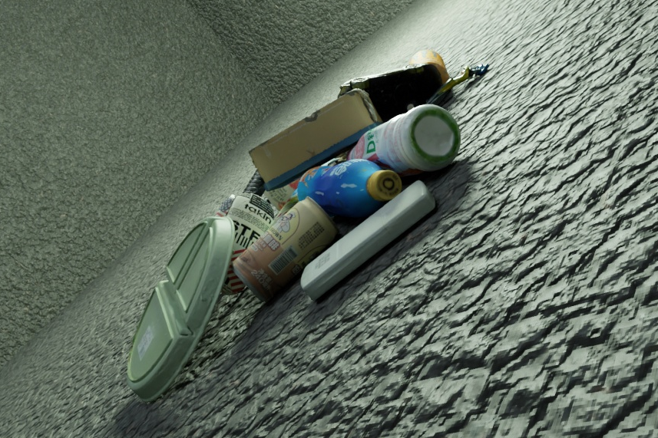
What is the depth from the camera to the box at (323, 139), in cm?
91.0
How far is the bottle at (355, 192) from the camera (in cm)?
78.7
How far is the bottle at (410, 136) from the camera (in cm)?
79.1
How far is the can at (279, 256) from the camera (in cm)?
78.0
